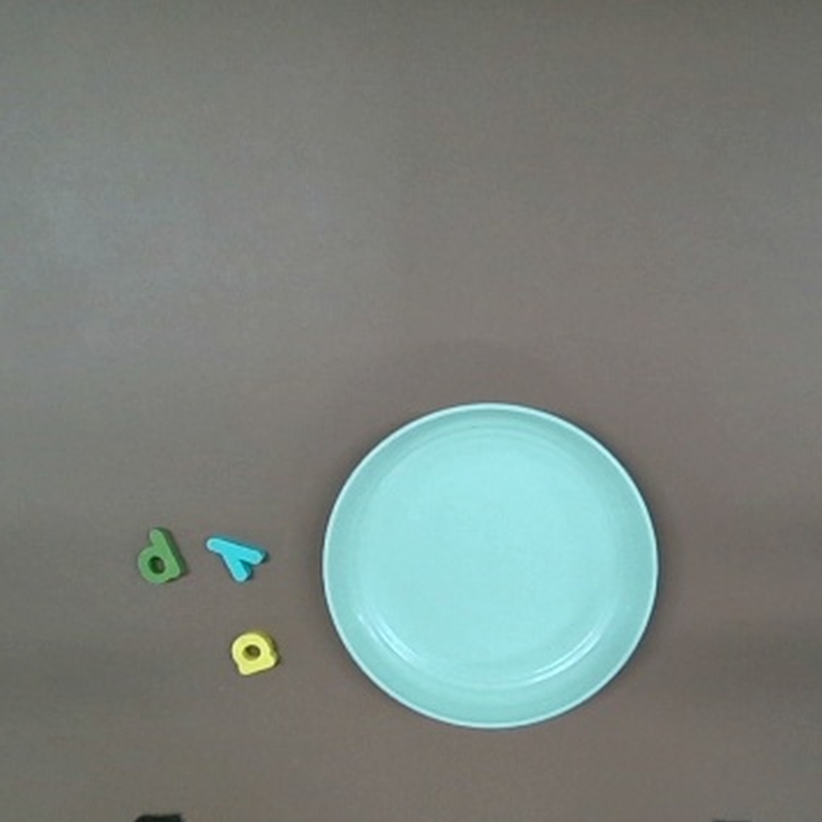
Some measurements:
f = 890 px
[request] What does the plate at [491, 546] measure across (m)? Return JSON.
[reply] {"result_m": 0.199}
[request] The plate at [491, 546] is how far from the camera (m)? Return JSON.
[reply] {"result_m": 0.548}
